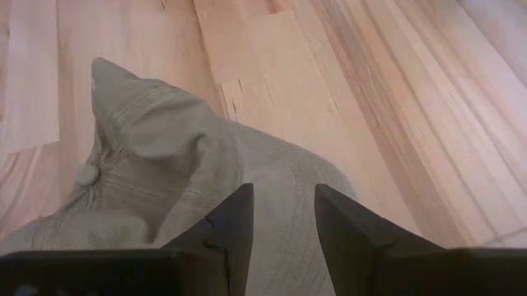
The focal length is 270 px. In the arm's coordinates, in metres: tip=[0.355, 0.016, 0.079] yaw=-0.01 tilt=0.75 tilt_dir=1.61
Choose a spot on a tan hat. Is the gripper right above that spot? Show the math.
Tan hat: pixel (174, 157)
Where the gripper would land: (282, 222)
Error right in the image ≈ -0.066 m
Error up in the image ≈ 0.032 m
Image right, in the arm's axes = (cos(yaw), sin(yaw)) = (cos(-0.01), sin(-0.01)) = (1.000, -0.010)
Image up, in the arm's axes = (-sin(yaw), cos(yaw)) = (0.010, 1.000)
Move = error right × image right + error up × image up = -0.066 × (1.000, -0.010) + 0.032 × (0.010, 1.000) = (-0.066, 0.033) m
Goal = tip + move = (0.355, 0.016) + (-0.066, 0.033) = (0.289, 0.049) m
Distance to move = √((-0.066)² + 0.033²) = 0.074 m
Lined up (within 0.02 m)? 0.074 ≥ 0.02, so no
